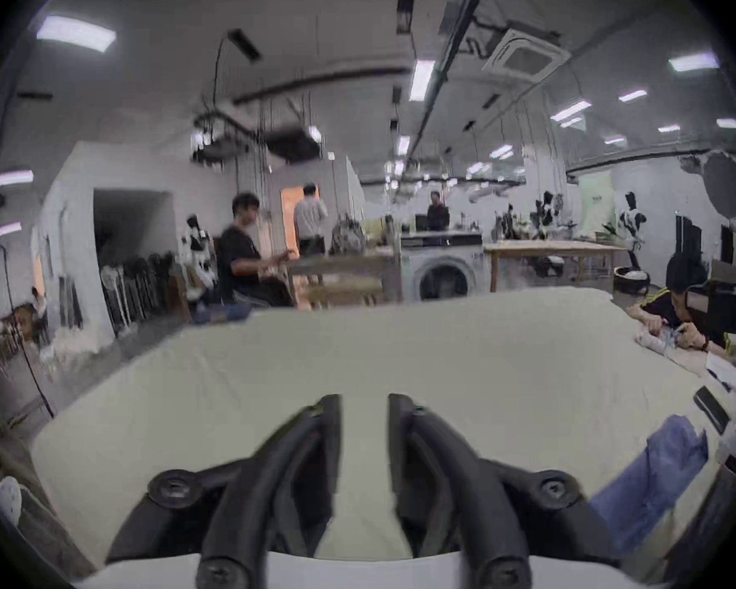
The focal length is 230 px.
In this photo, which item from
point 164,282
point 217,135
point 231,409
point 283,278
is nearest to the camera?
point 231,409

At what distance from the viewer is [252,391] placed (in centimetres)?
46.9

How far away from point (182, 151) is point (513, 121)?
935.9 centimetres

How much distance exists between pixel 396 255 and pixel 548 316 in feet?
3.431

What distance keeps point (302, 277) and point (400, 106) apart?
7490 millimetres

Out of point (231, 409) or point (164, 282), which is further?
point (164, 282)

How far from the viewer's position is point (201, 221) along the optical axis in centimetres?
432.8

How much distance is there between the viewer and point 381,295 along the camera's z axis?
185.9 cm

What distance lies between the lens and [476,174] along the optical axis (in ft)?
24.170

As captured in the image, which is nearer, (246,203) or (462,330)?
(462,330)

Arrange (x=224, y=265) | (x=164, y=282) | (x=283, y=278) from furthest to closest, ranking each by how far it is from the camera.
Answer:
(x=164, y=282)
(x=283, y=278)
(x=224, y=265)

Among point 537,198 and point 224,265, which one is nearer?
point 224,265

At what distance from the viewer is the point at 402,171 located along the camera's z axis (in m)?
7.751

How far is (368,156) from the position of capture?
7.740 metres

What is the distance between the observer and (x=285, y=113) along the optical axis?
18.035 feet

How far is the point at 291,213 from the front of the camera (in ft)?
20.685

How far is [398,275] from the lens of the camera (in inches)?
63.42

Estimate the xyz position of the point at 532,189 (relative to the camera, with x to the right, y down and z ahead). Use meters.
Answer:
(4.722, -2.966, 5.210)

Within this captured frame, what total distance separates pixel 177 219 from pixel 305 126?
11.555 ft

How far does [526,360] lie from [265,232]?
6.626 m

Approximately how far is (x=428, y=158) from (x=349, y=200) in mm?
3913

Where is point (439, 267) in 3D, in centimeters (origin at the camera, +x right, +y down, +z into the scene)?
(49.3, -18.7, 156.1)

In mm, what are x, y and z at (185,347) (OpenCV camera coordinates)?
(-655, 193, 664)
